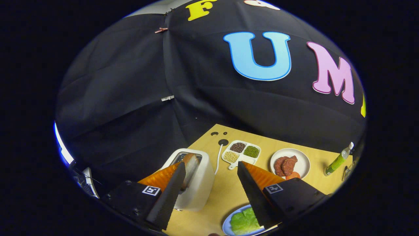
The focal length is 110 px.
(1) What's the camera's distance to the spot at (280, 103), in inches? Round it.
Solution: 18 inches
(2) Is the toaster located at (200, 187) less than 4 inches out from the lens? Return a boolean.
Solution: false
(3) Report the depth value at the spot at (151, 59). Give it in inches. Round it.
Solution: 22 inches
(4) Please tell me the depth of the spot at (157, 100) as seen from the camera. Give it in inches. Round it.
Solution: 27 inches
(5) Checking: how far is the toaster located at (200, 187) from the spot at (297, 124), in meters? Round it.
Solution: 0.55 meters
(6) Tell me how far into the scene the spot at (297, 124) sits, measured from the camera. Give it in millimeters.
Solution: 439 millimeters
